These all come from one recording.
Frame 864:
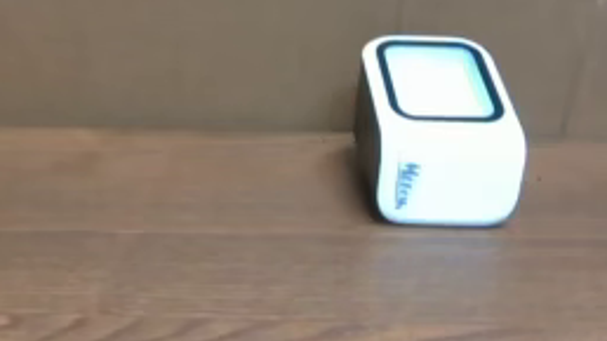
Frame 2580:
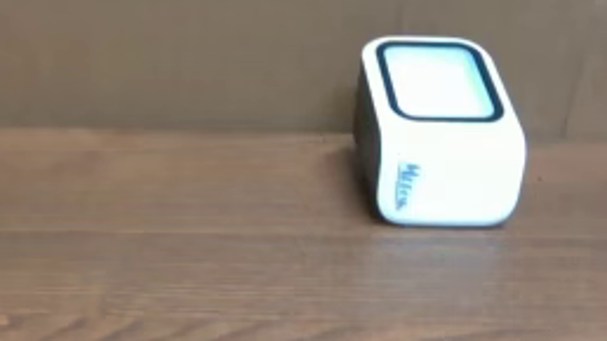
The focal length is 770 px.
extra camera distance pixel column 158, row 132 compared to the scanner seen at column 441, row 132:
11.3cm
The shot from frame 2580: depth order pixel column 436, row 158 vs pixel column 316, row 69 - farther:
pixel column 316, row 69
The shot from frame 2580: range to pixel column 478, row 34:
63.5cm
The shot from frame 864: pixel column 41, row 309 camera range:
39.1cm
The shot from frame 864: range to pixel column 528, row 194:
57.9cm
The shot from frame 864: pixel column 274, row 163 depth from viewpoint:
58.4cm
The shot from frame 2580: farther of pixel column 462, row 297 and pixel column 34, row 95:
pixel column 34, row 95
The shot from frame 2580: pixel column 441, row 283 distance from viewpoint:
45.7cm
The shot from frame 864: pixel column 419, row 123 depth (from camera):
50.7cm
